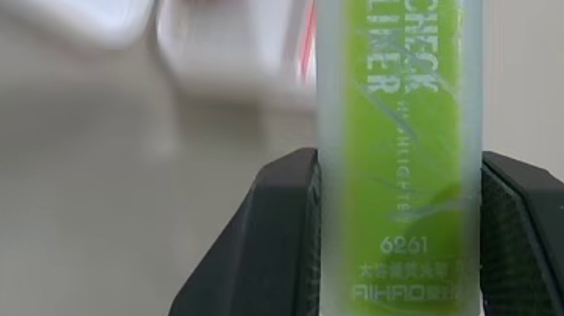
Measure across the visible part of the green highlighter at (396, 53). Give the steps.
True size ≈ 2.3 cm
Opposite edges: (318, 53), (482, 53)
Apparent size = 482 − 318 = 164 px
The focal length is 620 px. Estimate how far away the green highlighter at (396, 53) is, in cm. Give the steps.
Distance = focal length × true size / apparent size = 620 × 2.3 / 164 = 8.7 cm
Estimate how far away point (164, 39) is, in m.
0.19
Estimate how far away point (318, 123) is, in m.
0.09
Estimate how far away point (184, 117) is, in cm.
19.1
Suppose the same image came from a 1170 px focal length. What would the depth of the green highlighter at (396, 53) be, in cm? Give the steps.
Distance = focal length × true size / apparent size = 1170 × 2.3 / 164 = 16.4 cm
